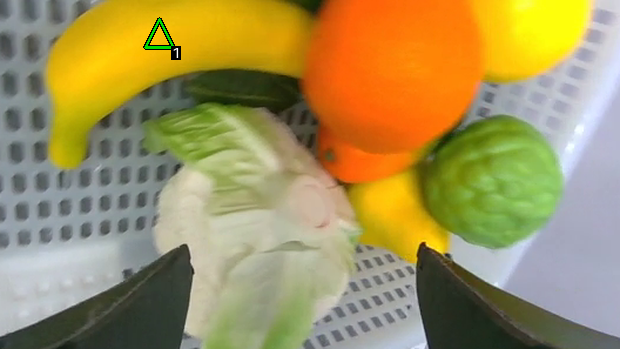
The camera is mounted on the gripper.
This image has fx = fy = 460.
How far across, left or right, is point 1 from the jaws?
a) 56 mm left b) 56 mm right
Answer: a) 56 mm left
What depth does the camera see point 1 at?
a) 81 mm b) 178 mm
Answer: b) 178 mm
